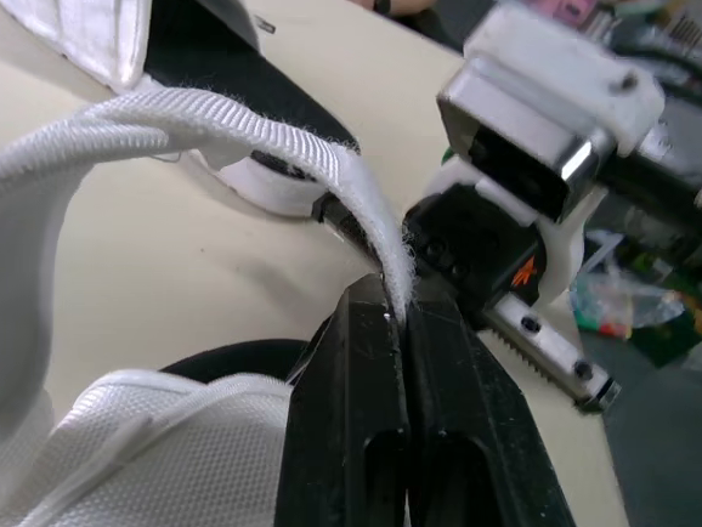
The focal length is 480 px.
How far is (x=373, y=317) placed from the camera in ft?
0.242

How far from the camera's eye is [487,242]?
0.154 m

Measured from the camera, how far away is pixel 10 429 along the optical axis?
89mm

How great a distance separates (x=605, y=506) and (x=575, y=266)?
11.3 centimetres

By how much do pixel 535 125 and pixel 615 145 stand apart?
0.062ft

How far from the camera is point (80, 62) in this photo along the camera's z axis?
0.252 m

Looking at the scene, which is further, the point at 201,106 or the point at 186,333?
the point at 186,333

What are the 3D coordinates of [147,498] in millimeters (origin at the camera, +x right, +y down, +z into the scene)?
(-41, 47, 97)

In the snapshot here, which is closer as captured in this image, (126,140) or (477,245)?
(126,140)

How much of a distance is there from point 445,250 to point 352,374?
9.6 cm

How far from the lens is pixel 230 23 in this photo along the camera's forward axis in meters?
0.288

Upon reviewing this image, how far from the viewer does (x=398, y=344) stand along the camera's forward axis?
7.1 centimetres

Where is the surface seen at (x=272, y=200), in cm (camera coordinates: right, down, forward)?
(-3.9, -3.1, 23.9)

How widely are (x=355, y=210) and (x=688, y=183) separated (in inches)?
3.70

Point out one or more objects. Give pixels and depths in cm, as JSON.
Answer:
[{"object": "white webbing strap", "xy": [197, 124], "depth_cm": 6.8}]

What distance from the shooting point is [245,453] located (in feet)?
0.356

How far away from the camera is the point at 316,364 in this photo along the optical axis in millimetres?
68

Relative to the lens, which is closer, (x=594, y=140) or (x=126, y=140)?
(x=126, y=140)
